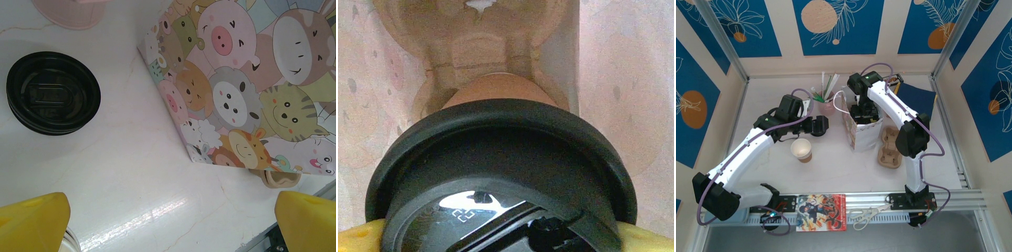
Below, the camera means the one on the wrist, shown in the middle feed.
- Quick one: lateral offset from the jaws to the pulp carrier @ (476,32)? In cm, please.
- Left: 1.3 cm
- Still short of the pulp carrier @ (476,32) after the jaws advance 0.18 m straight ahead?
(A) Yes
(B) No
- B
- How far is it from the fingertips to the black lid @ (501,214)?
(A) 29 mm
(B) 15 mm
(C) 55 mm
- A
